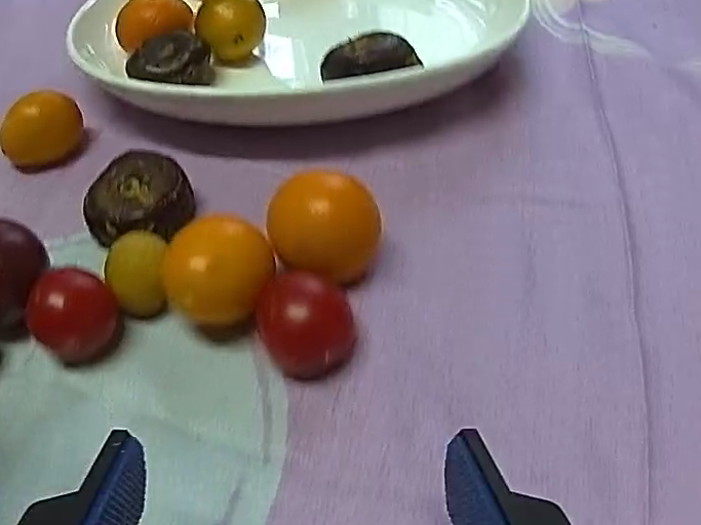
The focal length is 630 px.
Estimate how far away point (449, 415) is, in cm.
17.5
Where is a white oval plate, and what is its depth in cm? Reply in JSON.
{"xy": [461, 7], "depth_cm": 34.7}
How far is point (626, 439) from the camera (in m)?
0.16
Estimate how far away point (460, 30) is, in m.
0.33
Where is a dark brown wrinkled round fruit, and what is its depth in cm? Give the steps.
Location: (142, 192)
Edge pixels: (83, 204), (192, 189)
Span in pixels = √((192 - 83)² + (204 - 189)²) = 110 px
True span ≈ 4.3 cm
Distance = focal length · true span / span in pixels = 630 · 4.3 / 110 = 24.6 cm
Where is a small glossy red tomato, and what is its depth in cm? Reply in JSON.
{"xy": [74, 317], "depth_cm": 18.9}
